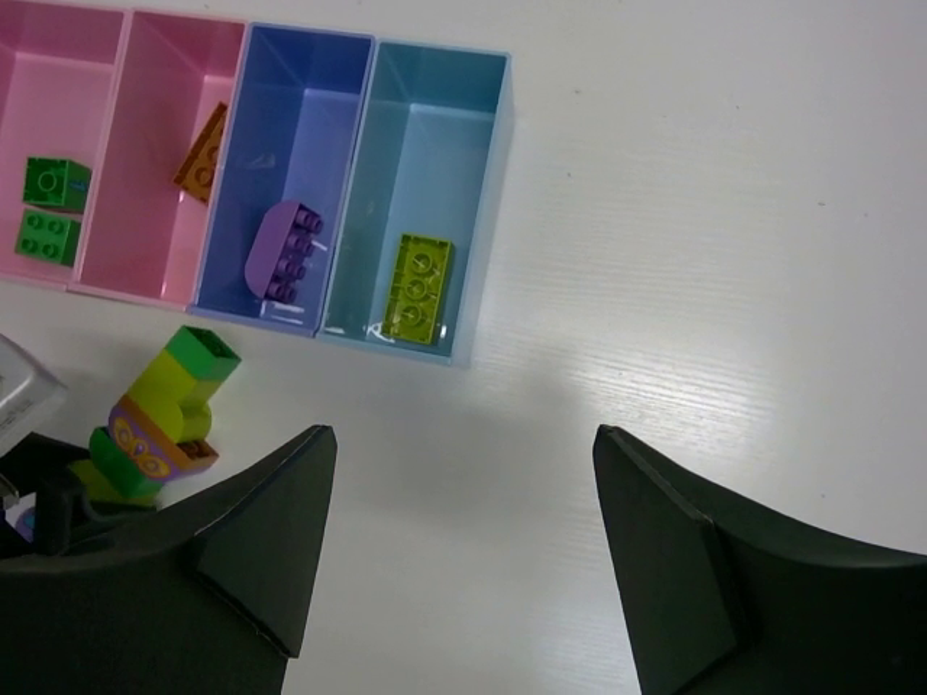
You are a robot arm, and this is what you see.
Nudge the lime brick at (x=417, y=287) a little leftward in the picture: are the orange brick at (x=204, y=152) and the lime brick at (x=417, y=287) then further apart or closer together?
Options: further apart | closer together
closer together
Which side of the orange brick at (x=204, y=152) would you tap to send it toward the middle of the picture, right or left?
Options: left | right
left
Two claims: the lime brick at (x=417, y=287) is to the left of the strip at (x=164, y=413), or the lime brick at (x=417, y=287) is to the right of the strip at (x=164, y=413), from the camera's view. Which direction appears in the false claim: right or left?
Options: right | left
left
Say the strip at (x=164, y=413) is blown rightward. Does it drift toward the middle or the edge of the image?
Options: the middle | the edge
the middle
